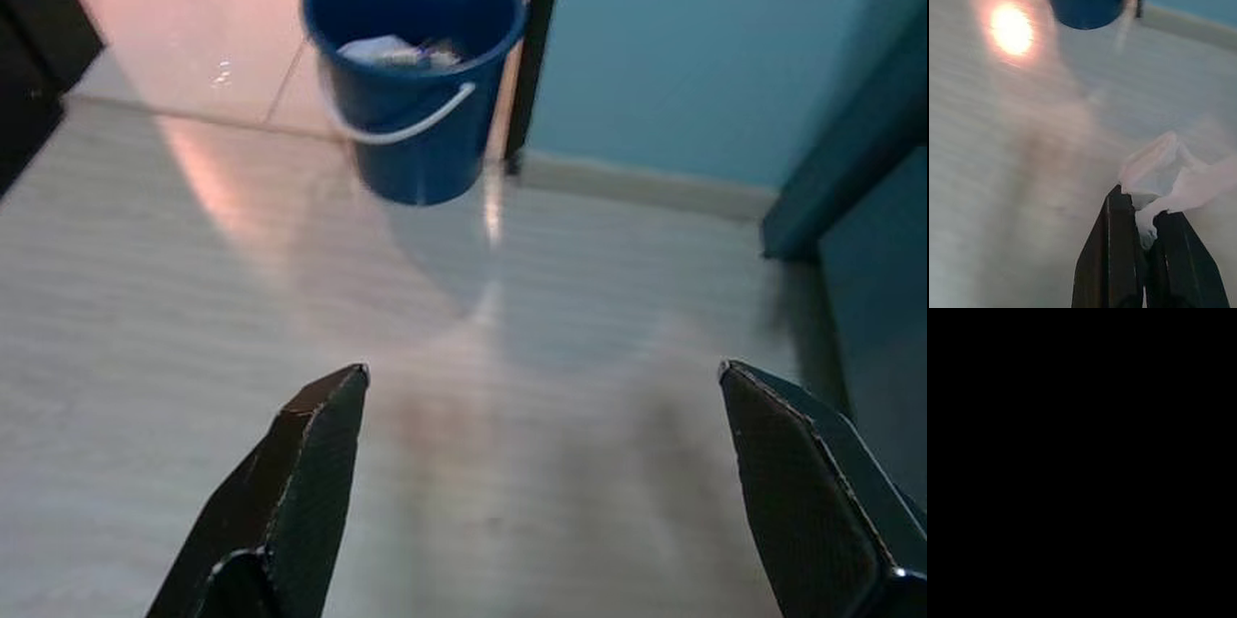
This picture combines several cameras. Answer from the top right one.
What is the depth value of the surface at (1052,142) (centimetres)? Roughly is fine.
Roughly 82 cm
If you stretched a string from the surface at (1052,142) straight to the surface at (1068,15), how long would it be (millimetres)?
Roughly 346 mm
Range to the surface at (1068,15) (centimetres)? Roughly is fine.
Roughly 88 cm
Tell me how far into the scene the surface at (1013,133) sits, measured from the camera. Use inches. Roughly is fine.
Roughly 33 in
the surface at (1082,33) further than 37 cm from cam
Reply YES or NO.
YES
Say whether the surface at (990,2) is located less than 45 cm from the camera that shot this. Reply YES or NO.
NO
